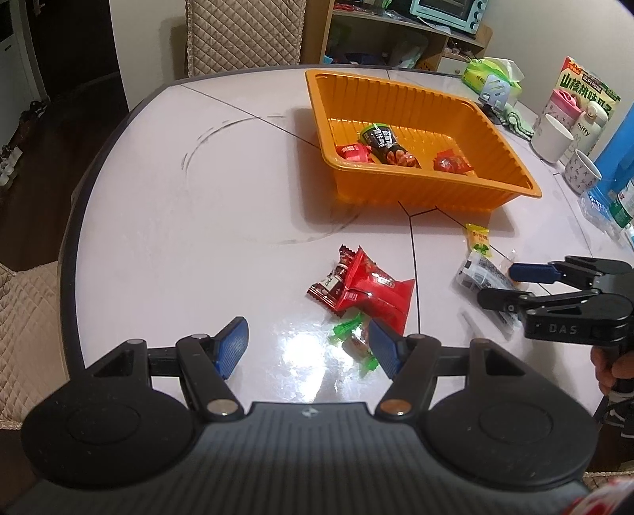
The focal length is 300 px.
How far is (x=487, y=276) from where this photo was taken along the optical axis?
247 millimetres

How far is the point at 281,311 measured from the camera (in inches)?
9.11

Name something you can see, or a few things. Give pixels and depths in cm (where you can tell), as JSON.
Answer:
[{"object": "snack box", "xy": [587, 88]}, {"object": "blue bottle pack", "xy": [617, 174]}, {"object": "green tissue pack", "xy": [488, 70]}, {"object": "orange tray", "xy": [435, 185]}, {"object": "green-wrapped candy", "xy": [352, 340], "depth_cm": 21.4}]

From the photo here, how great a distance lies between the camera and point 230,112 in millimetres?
380

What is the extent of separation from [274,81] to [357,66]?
0.712 ft

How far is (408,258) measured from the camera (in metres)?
0.277

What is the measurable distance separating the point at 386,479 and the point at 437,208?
0.327 metres

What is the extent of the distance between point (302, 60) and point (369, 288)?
43.92 inches

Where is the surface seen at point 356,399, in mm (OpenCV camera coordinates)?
(35, 111, 199)

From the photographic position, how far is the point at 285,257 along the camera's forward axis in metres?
0.260

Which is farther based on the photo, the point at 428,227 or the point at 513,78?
the point at 513,78

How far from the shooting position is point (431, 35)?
98.7 centimetres

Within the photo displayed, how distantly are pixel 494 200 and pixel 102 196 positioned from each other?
1.517 ft

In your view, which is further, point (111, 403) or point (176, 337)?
point (176, 337)

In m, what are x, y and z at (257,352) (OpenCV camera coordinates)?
(-0.039, 0.077, 0.211)

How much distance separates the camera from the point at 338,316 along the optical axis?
235 millimetres

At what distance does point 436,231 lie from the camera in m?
0.303

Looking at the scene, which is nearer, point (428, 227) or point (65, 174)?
point (428, 227)
